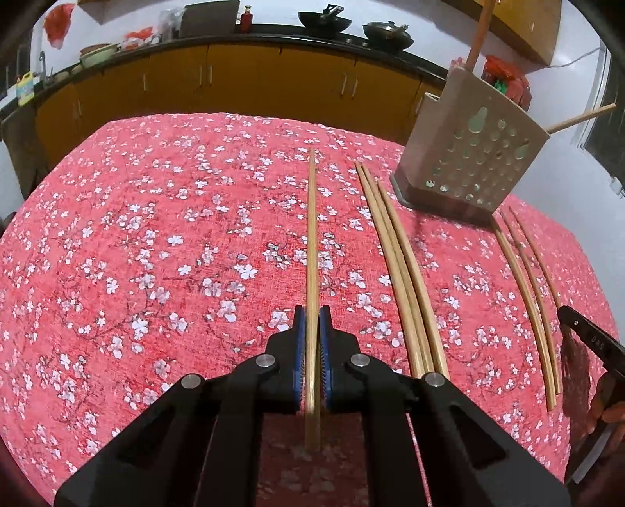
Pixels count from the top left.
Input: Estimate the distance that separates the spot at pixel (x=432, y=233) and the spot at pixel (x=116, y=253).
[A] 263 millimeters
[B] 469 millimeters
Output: A
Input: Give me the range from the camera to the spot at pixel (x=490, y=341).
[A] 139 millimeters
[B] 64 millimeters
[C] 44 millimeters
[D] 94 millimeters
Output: A
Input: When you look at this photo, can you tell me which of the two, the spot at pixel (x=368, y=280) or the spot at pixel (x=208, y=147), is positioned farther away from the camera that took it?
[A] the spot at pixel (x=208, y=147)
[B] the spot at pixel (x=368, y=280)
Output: A
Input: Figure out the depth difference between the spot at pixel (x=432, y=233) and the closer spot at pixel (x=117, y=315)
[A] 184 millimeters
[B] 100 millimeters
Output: B
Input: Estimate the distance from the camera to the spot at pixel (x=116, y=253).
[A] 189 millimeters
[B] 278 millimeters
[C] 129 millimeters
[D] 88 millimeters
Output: C
